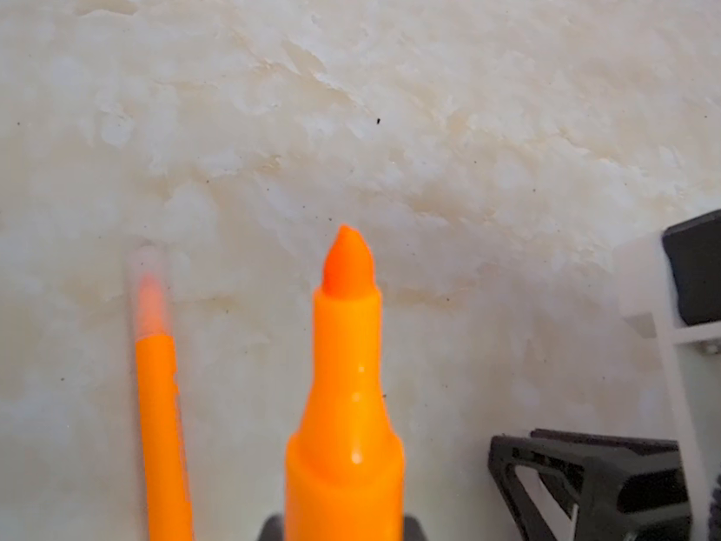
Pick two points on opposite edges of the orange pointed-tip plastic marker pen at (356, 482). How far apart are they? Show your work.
Actual span: about 1.4 cm
Opposite edges: (286, 481), (402, 484)
Apparent span = sqrt((402 - 286)^2 + (484 - 481)^2) = 116 px
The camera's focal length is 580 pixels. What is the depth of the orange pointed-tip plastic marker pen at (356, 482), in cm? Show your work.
Depth = focal length * actual span / apparent span = 580 * 1.4 / 116 = 7.0 cm
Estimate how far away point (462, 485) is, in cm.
26.0
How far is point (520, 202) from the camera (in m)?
0.344
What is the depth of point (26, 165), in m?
0.256
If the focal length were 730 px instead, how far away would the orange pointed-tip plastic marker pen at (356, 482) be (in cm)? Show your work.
Depth = focal length * actual span / apparent span = 730 * 1.4 / 116 = 8.8 cm
